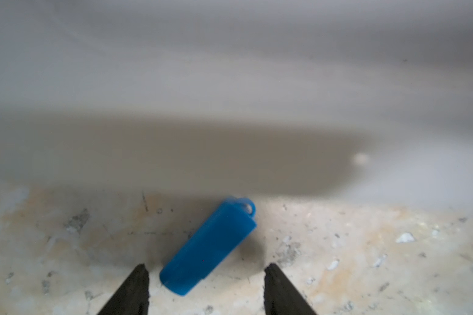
Give me the range from the camera to the blue usb flash drive located at (230, 223). A rough figure will do. Say it as you would aloud.
=> nine centimetres
gripper axis vs the blue usb flash drive located at (230, 223): inside 1.5 centimetres?
=> no
